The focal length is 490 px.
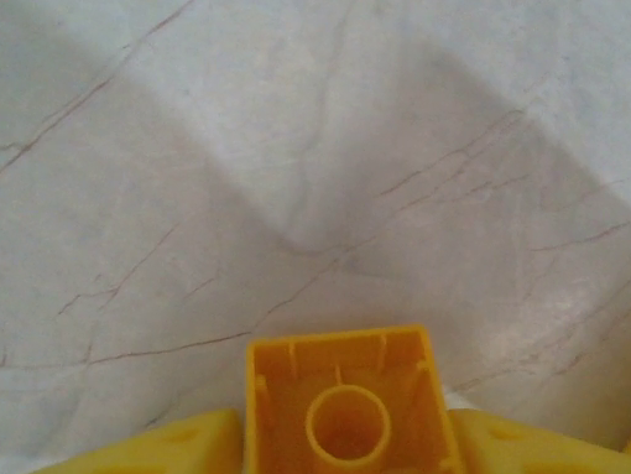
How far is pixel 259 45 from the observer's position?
0.287ft

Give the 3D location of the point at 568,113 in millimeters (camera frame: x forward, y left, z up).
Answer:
(91, -49, 24)

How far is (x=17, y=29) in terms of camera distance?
85 millimetres

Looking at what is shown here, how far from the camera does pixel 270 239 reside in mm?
91

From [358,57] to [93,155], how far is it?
0.05m

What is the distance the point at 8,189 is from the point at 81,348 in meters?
0.03

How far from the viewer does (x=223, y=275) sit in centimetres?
9.1

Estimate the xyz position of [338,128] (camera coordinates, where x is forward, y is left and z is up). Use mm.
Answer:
(90, -4, 20)

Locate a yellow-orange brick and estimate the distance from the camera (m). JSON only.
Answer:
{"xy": [345, 417], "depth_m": 0.083}

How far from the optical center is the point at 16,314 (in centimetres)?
9.0

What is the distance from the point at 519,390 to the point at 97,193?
90 millimetres

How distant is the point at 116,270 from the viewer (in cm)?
9.0

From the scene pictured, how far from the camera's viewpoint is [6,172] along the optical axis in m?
0.09

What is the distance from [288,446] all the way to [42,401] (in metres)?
0.05

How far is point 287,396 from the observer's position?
0.288ft
